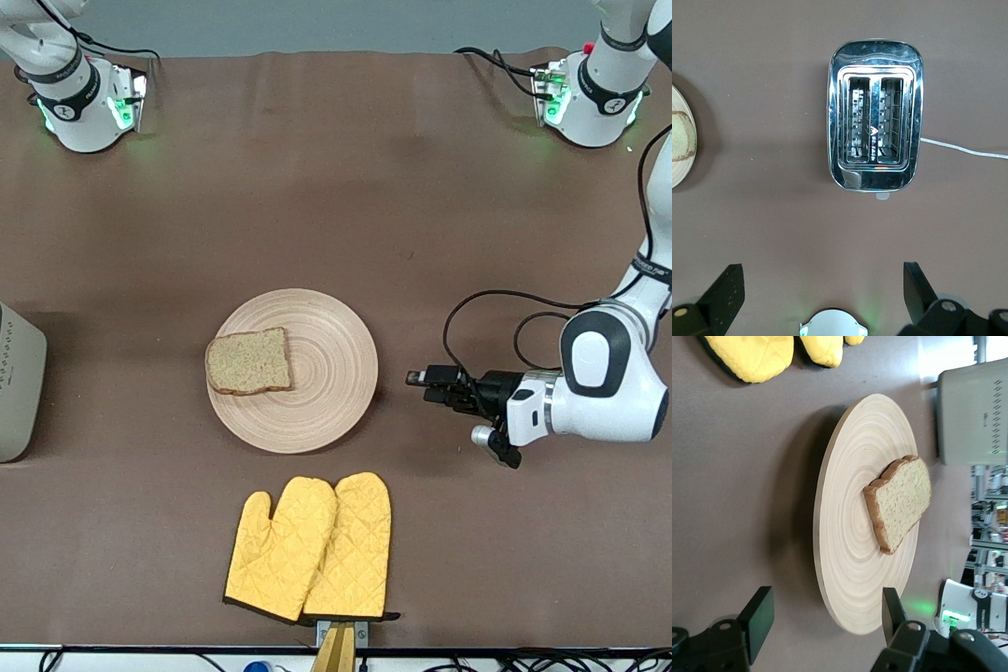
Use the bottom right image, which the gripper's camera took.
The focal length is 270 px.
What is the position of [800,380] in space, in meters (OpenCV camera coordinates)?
(-0.039, -0.123, 0.272)

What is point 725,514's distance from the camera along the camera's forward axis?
0.209 metres

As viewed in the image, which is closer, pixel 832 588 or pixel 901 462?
pixel 832 588

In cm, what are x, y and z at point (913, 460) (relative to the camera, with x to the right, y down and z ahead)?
(11.5, -6.7, 42.0)

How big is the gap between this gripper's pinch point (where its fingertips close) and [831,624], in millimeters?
199

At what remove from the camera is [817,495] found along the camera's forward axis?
0.234m

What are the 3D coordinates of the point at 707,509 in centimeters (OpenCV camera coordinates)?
(-9.5, 0.4, 19.7)

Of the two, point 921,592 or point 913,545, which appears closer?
point 913,545

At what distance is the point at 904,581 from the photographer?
43.6 centimetres

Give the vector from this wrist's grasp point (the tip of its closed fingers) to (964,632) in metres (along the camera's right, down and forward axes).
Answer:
(0.056, -0.014, -0.060)

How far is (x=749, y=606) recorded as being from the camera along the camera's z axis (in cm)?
13.2

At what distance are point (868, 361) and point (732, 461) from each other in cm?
27.7

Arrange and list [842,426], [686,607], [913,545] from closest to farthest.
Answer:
[686,607], [842,426], [913,545]

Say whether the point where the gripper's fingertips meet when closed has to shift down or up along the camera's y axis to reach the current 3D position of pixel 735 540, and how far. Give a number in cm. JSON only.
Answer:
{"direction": "up", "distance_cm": 3.5}

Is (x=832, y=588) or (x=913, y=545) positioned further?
(x=913, y=545)

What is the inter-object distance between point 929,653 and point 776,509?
7.29 inches

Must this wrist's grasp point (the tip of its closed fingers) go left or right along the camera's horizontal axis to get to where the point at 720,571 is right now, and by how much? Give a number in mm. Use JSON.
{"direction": "left", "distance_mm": 84}

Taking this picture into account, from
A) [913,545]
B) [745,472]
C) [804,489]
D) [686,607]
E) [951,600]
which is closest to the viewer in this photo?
[686,607]

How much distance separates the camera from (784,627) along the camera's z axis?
0.885 ft

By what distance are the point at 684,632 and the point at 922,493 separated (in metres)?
0.401

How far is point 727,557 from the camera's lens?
0.212 m

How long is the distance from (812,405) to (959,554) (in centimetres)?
108.3

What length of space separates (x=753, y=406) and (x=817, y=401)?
9.0cm

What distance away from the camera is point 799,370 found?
0.270 meters

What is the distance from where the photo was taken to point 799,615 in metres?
0.288

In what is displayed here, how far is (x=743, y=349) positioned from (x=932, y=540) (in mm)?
690

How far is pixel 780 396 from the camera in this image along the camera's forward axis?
25.1cm
